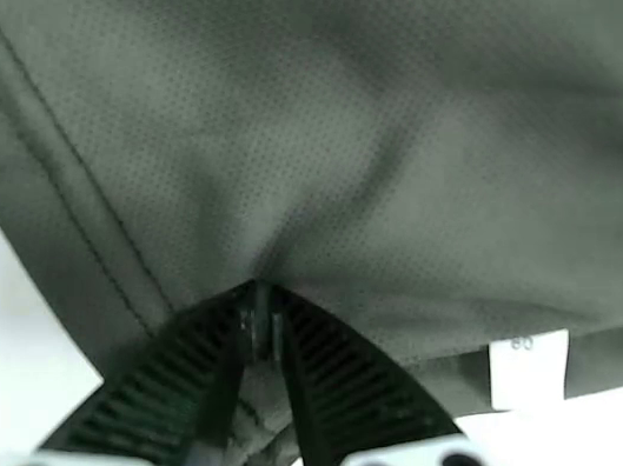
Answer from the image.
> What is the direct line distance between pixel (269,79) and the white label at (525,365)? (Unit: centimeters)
Roughly 9.4 cm in a straight line.
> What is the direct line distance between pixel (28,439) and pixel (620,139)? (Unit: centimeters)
Roughly 16.0 cm in a straight line.
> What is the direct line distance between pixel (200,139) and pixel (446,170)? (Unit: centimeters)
Roughly 5.1 cm in a straight line.
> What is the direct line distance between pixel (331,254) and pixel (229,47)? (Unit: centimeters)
Roughly 4.7 cm in a straight line.
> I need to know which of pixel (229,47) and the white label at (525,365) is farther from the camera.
I'd go with the white label at (525,365).
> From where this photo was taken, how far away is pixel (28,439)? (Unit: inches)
The depth is 5.5 in.
